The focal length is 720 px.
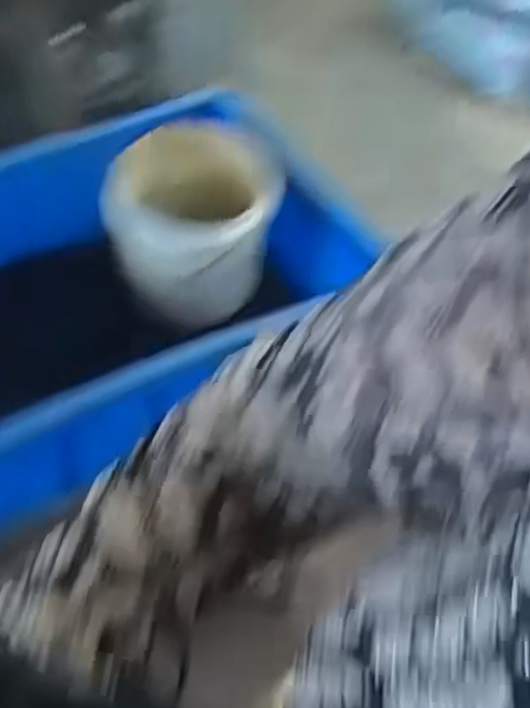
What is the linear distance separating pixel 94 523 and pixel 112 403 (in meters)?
0.287

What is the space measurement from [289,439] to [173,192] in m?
0.608

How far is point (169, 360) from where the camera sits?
588mm

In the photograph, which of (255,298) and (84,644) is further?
(255,298)

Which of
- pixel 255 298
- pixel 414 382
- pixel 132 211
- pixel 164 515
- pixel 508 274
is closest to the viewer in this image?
pixel 508 274

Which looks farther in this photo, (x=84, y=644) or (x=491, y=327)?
(x=84, y=644)

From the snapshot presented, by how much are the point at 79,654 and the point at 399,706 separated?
6.47 inches

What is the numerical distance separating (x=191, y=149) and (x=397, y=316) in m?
0.580

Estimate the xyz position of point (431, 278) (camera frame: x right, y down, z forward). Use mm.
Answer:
(47, -21, 216)

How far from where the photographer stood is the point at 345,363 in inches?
9.35

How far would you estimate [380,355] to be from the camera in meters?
0.226

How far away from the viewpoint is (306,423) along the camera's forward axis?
0.828ft

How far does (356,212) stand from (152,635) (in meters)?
0.535

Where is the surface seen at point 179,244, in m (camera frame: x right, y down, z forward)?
(-0.084, -0.105, 0.716)

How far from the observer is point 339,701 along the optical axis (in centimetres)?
18.7

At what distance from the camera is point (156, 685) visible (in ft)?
0.987

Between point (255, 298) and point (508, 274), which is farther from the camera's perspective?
point (255, 298)

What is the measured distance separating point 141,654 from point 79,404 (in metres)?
0.302

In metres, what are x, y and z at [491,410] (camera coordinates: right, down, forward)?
(0.062, 0.016, 0.202)

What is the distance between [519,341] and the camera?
191 millimetres

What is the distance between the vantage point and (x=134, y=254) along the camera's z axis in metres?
0.735

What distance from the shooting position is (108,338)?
85.4cm

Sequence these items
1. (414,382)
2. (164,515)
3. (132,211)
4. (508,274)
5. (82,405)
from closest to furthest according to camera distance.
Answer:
(508,274), (414,382), (164,515), (82,405), (132,211)
